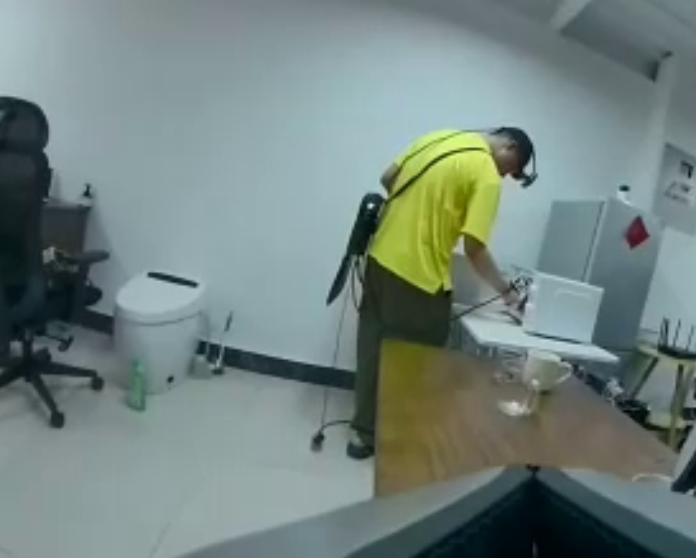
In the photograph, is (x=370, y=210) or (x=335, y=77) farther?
(x=335, y=77)

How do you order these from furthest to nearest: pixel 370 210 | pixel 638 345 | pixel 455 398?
pixel 638 345, pixel 370 210, pixel 455 398

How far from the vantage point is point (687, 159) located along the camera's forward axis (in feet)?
6.233

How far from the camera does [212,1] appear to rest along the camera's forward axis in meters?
2.338

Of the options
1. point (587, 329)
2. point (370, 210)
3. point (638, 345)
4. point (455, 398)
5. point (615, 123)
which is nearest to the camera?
point (455, 398)

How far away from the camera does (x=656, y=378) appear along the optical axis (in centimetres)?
199.3

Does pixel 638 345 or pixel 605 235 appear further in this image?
pixel 638 345

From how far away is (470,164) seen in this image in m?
1.381

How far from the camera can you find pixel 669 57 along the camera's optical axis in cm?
190.2

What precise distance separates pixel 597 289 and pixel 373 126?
5.393 feet

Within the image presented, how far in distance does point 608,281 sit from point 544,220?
26.96 inches

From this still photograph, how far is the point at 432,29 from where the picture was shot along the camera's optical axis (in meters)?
2.218

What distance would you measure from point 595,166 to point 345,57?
180.0cm

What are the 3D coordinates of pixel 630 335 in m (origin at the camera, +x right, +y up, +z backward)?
(1.577, -0.347, -1.777)

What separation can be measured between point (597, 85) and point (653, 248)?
1309mm

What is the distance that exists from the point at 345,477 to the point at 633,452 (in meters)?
1.318

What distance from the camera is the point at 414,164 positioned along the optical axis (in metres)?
1.536

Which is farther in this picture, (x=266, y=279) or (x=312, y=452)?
(x=266, y=279)

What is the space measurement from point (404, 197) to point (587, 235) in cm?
106.8

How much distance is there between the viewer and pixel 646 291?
1.735 m

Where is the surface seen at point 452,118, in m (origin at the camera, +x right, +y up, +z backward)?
(0.590, 1.013, -2.263)

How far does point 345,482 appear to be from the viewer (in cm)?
159.9

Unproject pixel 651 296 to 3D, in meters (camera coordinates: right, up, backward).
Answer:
(2.028, -0.136, -2.064)
